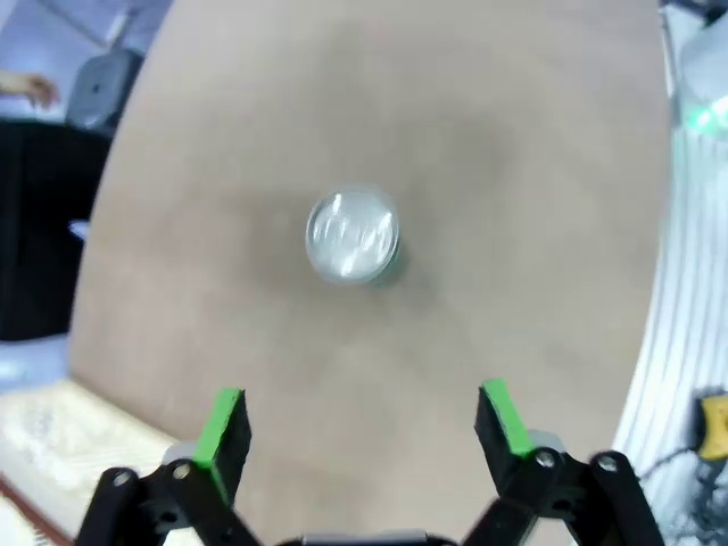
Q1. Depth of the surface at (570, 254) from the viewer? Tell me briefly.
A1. The surface at (570, 254) has a depth from the camera of 32.9 centimetres.

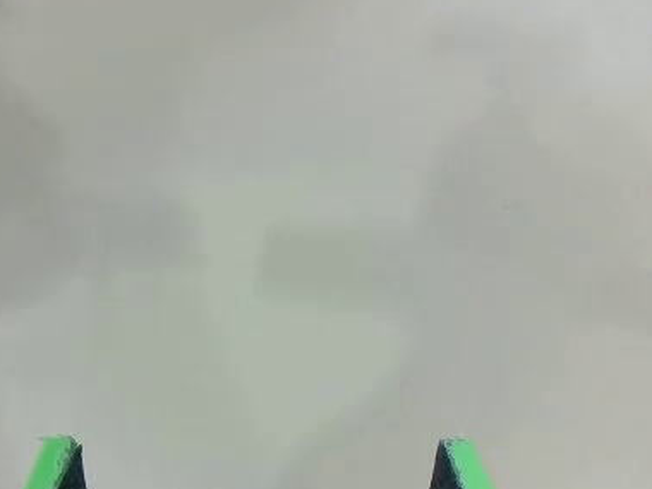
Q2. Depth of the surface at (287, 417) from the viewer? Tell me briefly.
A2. The surface at (287, 417) has a depth from the camera of 29.4 centimetres.

